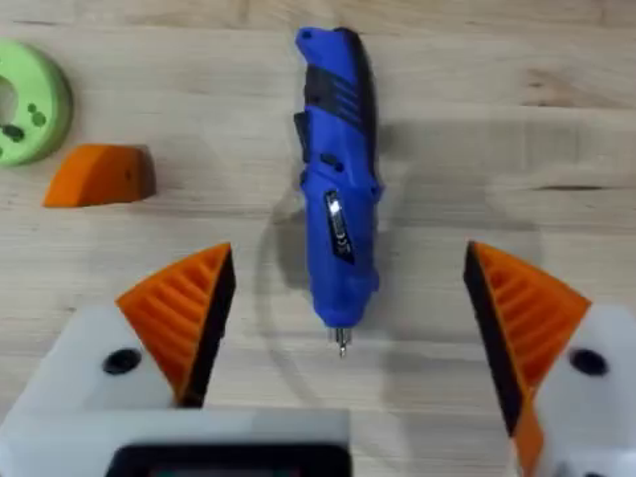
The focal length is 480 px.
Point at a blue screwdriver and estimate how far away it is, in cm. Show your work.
Position in the image: (338, 119)
Opposite edges: (329, 30), (351, 337)
Span in the image = √((351 − 329)² + (337 − 30)²) = 308 px
Physical span ≈ 21.8 cm
Depth = focal length × physical span / span in the image = 480 × 21.8 / 308 = 34.0 cm
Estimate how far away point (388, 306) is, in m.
0.368
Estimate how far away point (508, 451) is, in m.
0.378
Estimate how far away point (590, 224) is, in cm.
35.9
